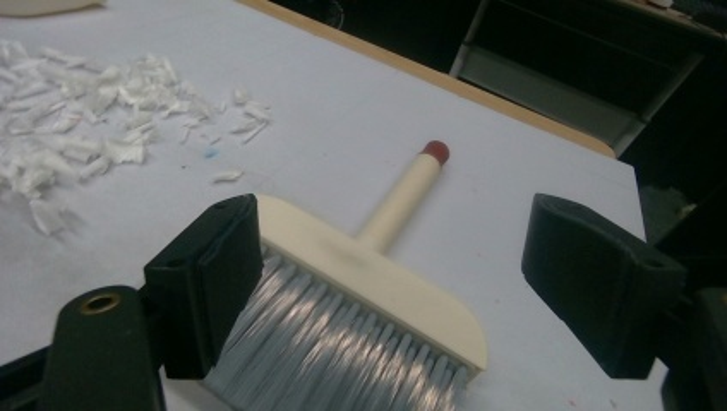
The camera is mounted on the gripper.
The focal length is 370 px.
measured depth of point (62,60): 0.305 metres.
estimated 3D distance, point (372,33) to point (62,60): 1.678 metres.
point (360,88) distance to camera: 0.391 metres.
3D distance between point (564,391) and point (333,295): 0.132 metres.
